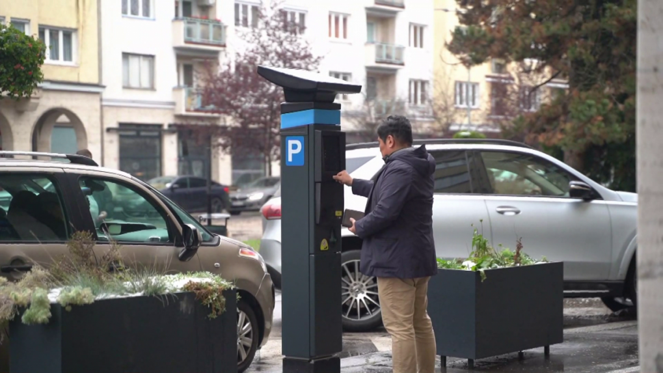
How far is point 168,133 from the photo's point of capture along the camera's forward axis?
43.7 metres

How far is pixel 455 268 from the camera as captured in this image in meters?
7.38

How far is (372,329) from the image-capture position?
9.60 m

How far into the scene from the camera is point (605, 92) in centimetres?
1670

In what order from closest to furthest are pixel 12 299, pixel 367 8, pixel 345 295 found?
pixel 12 299, pixel 345 295, pixel 367 8

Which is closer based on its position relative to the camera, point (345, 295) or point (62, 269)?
point (62, 269)

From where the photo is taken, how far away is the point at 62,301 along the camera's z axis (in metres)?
4.44

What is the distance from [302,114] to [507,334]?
254 cm

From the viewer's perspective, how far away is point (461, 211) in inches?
378

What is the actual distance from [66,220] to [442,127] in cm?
4023

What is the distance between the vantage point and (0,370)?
485cm

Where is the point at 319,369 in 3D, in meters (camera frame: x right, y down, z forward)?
(-0.08, 1.19, 6.25)

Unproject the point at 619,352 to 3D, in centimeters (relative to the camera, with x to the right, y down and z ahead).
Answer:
(244, 141, 814)

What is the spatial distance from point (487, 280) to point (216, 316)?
2.88m

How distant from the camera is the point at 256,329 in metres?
7.12

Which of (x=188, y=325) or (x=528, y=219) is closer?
(x=188, y=325)

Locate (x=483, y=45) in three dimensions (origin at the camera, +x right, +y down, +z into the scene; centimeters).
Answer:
(289, -268, 1830)

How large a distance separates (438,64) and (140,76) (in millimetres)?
19325

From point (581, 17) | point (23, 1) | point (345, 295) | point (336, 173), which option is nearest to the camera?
point (336, 173)

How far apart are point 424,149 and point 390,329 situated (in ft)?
3.87

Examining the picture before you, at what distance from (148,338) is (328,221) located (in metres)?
1.87

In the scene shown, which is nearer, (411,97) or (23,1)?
(23,1)

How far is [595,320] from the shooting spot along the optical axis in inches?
421
